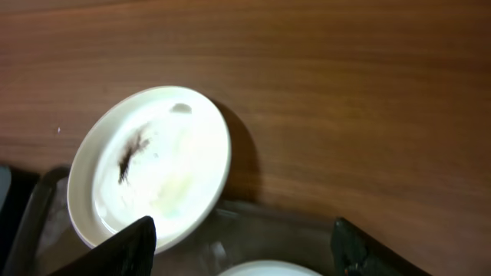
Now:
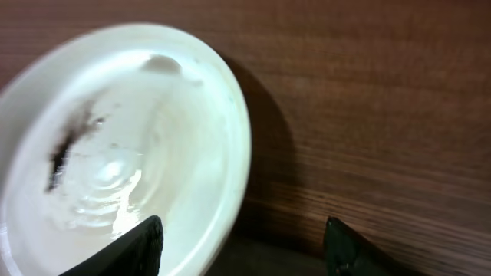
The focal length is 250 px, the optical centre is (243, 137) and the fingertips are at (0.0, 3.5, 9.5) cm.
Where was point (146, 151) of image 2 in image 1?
[174, 157]
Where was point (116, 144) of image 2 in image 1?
[156, 154]
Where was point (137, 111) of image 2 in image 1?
[168, 135]
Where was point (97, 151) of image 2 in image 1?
[146, 158]
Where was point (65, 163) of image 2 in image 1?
[128, 167]
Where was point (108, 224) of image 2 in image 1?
[155, 198]
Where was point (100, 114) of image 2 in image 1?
[146, 138]
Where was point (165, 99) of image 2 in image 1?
[184, 127]
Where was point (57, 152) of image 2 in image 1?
[122, 161]
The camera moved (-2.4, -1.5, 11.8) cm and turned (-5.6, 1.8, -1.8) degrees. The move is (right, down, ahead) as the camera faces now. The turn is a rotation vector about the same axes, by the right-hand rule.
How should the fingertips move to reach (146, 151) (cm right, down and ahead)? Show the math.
Same point in image 1: (174, 157)
Lens distortion: small, but there's too little parallax to triangulate reliably
Depth ≈ 15.7 cm
Right of the camera = (x - centre x) · depth / focal length = (146 - 243) · 15.7 / 250 = -6.1 cm
Down from the camera = (y - centre y) · depth / focal length = (151 - 137) · 15.7 / 250 = 0.9 cm
From the fingertips = (right, down, depth) - fingertips = (-6.1, 0.9, 15.7) - (0.0, 3.5, 9.5) = (-6.1, -2.6, 6.2) cm
Would the fingertips close on that exact spot? no
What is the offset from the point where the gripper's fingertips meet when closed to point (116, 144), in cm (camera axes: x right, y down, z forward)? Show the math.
Same point in image 1: (156, 154)
Lens distortion: small
With the camera's turn undone = (156, 154) rotated by (5.6, -1.8, 1.8) degrees = (147, 127)
Parallax in x = 147 - 116 = 31 px
Pixels from centre = 147 - 243 = -96 px
Depth = (focal length · move right - pixels from centre · move ahead) / parallax = (250 · (-2.4) - (-96) · 11.8) / 31 = (-600 - (-1132.8)) / 31 = 532.8 / 31 = 17.2 cm
Right of the camera = (x - centre x) · depth / focal length = (116 - 243) · 17.2 / 250 = -8.7 cm
Down from the camera = (y - centre y) · depth / focal length = (144 - 137) · 17.2 / 250 = 0.5 cm
From the fingertips = (right, down, depth) - fingertips = (-8.7, 0.5, 17.2) - (0.0, 3.5, 9.5) = (-8.7, -3.0, 7.7) cm
Would the fingertips close on that exact spot? no
